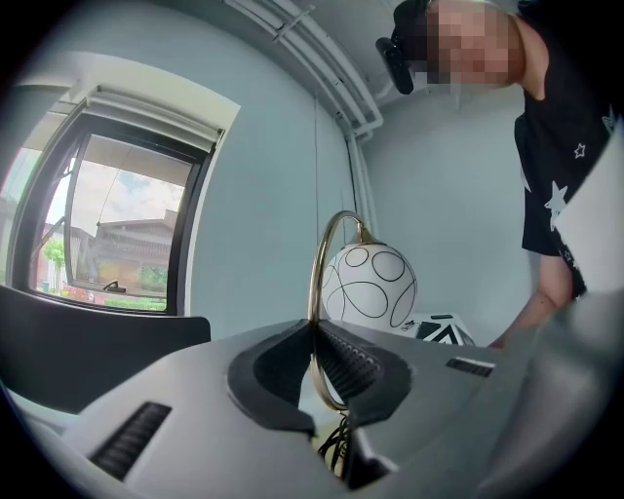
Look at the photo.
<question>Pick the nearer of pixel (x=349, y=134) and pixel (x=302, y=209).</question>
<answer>pixel (x=302, y=209)</answer>
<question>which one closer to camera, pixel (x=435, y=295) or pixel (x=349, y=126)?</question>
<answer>pixel (x=435, y=295)</answer>
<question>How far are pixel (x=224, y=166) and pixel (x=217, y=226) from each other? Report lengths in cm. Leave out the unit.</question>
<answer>19.9</answer>
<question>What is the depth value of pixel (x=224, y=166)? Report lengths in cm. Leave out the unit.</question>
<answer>38.2</answer>
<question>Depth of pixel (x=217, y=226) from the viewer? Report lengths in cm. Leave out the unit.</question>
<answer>35.6</answer>
